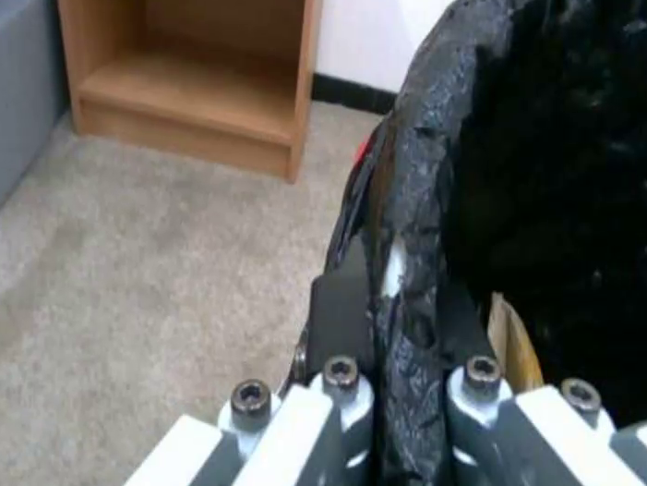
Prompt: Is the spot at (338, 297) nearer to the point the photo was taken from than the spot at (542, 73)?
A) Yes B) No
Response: A

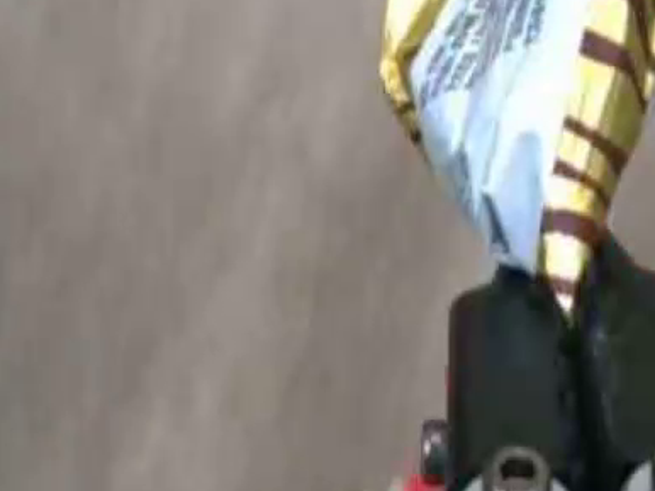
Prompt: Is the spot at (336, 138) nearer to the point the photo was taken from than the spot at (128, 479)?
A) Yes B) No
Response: B

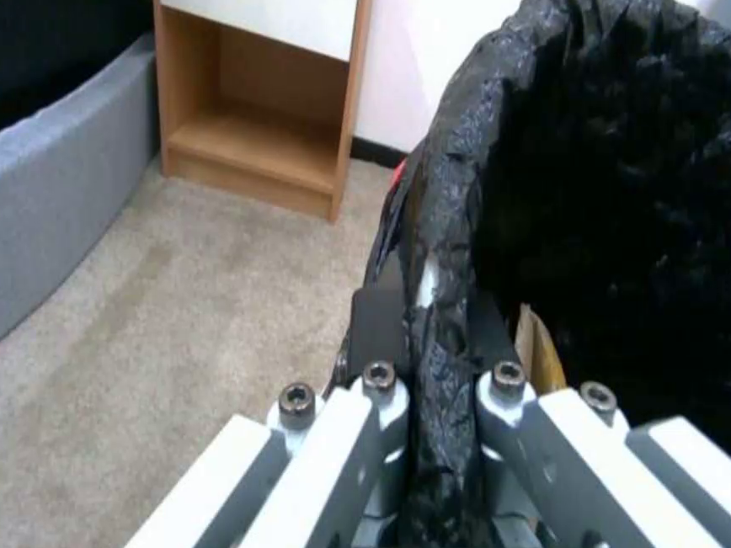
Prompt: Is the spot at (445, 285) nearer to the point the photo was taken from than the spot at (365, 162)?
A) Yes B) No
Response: A

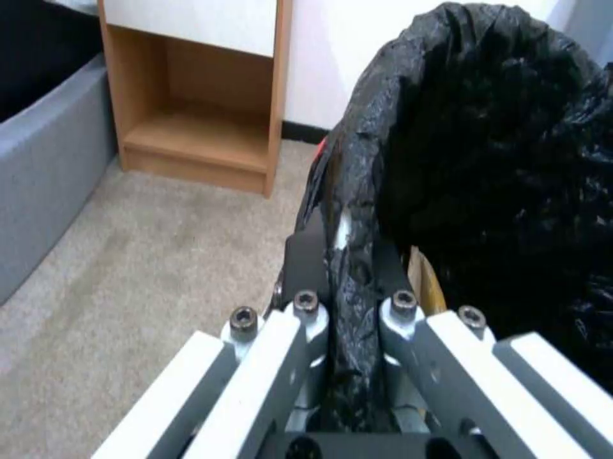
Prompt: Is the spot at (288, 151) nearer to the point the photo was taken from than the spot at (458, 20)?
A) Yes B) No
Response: B

